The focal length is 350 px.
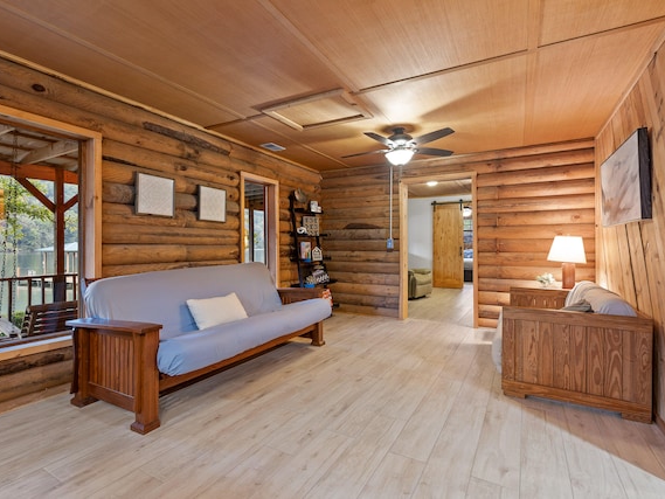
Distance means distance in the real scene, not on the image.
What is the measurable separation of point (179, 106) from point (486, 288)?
4346 millimetres

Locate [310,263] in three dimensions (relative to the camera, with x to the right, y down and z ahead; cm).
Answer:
(-37, 23, 569)

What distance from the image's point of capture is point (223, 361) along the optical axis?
2674mm

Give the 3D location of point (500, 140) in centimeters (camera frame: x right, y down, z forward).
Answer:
(207, -134, 434)

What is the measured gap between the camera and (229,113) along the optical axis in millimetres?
3477

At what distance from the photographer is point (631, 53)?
2396 millimetres

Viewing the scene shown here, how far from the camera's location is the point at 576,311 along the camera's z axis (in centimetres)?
254

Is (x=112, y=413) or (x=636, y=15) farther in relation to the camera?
(x=112, y=413)

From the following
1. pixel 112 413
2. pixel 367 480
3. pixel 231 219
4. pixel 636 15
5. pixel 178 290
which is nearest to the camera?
pixel 367 480

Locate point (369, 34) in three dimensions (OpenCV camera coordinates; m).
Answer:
(0.23, -1.34, 2.19)

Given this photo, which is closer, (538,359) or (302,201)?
(538,359)

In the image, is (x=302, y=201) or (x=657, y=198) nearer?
(x=657, y=198)

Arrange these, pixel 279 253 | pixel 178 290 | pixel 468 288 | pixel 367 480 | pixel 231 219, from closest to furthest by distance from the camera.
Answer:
1. pixel 367 480
2. pixel 178 290
3. pixel 231 219
4. pixel 279 253
5. pixel 468 288

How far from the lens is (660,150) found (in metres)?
2.22

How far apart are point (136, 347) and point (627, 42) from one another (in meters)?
3.68

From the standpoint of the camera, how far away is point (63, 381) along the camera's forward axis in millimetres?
2800

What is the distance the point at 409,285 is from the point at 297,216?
3084mm

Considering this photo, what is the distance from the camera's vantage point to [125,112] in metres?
3.15

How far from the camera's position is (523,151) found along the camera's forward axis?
4613 mm

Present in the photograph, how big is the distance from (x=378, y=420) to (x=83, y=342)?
2164mm

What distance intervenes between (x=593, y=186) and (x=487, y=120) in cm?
170

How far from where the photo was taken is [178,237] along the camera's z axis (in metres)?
3.66

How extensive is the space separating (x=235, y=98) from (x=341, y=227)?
323cm
